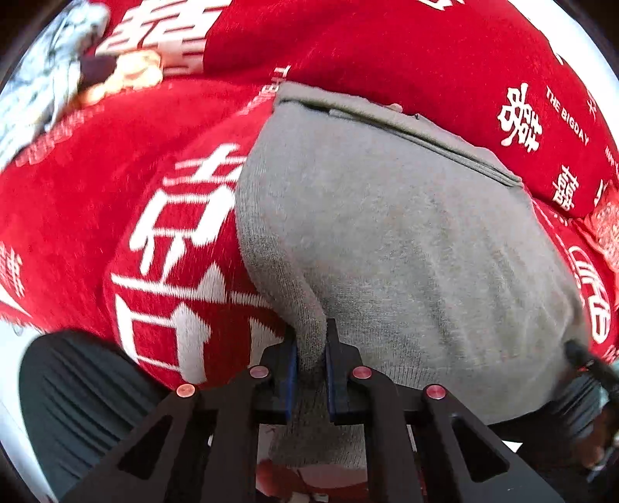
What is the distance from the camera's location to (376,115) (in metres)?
0.24

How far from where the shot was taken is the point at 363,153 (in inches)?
8.20

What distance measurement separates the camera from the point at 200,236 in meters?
0.14

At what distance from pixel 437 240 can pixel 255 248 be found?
0.13 m

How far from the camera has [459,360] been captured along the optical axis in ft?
0.40

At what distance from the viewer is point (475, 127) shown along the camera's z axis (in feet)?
1.29

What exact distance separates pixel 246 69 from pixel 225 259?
19.15 inches

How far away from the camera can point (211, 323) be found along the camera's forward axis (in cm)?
13.8

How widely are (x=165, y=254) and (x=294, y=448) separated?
0.471 ft

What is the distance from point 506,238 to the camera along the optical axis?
18.6 cm

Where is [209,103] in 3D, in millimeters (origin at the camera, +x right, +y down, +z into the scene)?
(-162, -257, 293)

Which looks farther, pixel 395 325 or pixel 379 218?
pixel 379 218

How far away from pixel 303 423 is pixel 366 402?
0.172 feet

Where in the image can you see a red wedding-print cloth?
(386, 50)

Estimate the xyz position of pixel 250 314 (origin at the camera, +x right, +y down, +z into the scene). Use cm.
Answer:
(-3.6, 3.0, 13.9)

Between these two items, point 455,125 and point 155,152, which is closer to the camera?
point 155,152

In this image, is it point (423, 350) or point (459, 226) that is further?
point (459, 226)

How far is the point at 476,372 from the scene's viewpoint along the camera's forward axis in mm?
119
